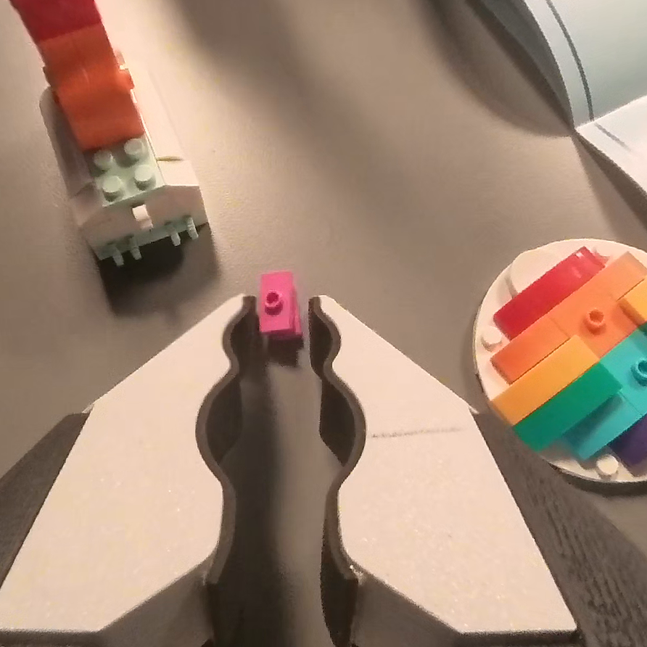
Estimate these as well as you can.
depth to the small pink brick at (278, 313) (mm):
148
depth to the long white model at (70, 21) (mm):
129
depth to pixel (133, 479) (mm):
80
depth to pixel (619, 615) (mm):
66
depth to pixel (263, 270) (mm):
160
